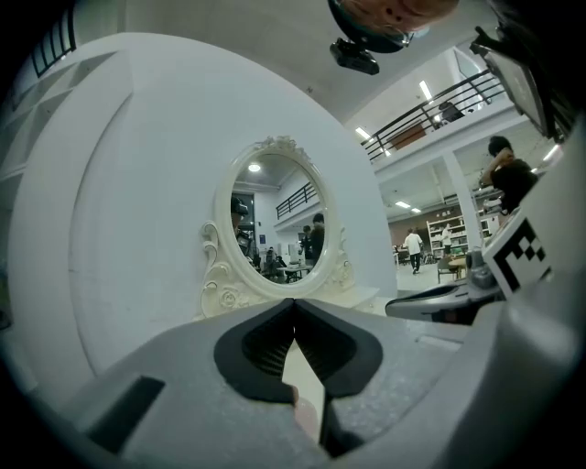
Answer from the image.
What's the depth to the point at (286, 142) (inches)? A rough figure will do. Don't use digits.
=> Twenty-three inches
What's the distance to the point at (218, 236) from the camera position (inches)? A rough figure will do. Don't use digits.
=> Fifteen inches
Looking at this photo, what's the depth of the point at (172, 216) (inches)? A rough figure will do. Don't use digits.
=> Fourteen inches
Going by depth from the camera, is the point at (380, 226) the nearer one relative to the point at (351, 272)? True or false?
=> False
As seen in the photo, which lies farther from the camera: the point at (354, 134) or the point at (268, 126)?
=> The point at (354, 134)
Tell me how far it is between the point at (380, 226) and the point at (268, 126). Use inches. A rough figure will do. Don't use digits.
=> Forty-one inches
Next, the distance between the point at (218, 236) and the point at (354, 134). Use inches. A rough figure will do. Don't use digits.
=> Two hundred thirteen inches
